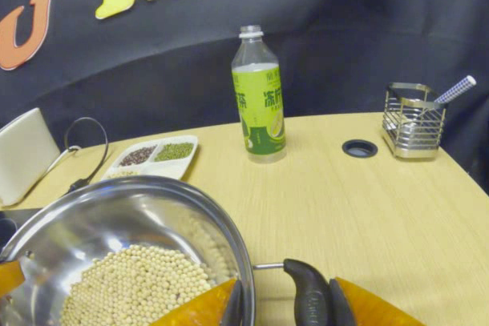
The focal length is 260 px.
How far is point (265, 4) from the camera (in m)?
0.434
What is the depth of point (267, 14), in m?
0.449
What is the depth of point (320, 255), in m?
0.227
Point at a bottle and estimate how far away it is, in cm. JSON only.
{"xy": [253, 67], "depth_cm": 28.2}
